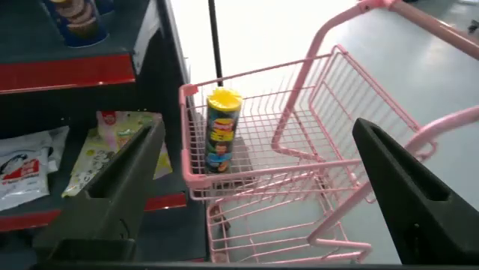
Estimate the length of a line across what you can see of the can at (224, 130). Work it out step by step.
Physical size ~ 6.2 cm
Edges: (206, 127), (235, 133)
Size in pixels = sqrt((235 - 206)**2 + (133 - 127)**2) = 30 px
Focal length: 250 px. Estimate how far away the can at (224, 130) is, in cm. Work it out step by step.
Depth = focal length * physical size / size in pixels = 250 * 6.2 / 30 = 51.7 cm
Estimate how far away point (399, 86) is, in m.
2.066
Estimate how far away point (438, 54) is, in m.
2.369
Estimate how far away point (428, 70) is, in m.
2.206
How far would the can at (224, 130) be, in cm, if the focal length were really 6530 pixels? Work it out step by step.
Depth = focal length * physical size / size in pixels = 6530 * 6.2 / 30 = 1349.5 cm
